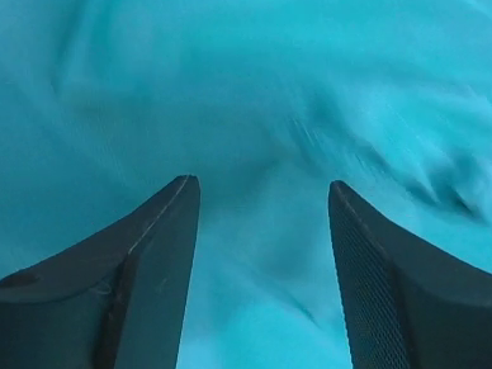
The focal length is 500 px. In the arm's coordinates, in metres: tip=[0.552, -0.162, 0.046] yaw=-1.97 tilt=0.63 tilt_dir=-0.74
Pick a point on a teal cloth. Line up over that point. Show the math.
Teal cloth: pixel (419, 12)
Where the gripper would land: (254, 181)
Gap right in the image ≈ 0.054 m
Gap up in the image ≈ 0.051 m
Image right, in the arm's axes = (cos(yaw), sin(yaw)) = (cos(-1.97), sin(-1.97)) = (-0.389, -0.921)
Image up, in the arm's axes = (-sin(yaw), cos(yaw)) = (0.921, -0.389)
Move = gap right · image right + gap up · image up = 0.054 · (-0.389, -0.921) + 0.051 · (0.921, -0.389) = (0.026, -0.070) m
Goal = tip + move = (0.552, -0.162) + (0.026, -0.070) = (0.578, -0.232) m
Length of the move = √(0.026² + (-0.070)²) = 0.075 m
Lined up before the move (within 0.02 m)? 0.075 ≥ 0.02, so no
